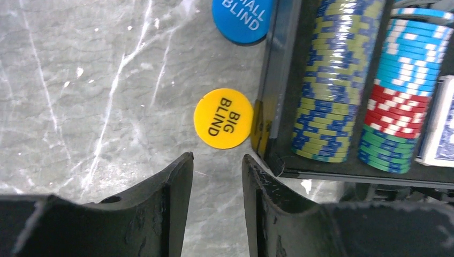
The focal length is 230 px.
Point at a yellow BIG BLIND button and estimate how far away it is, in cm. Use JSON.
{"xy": [222, 112], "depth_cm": 19.1}
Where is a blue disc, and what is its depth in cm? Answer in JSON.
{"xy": [404, 60], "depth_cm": 14.4}
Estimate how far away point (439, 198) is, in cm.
19.9
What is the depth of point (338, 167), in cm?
16.2
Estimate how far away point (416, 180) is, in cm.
17.5
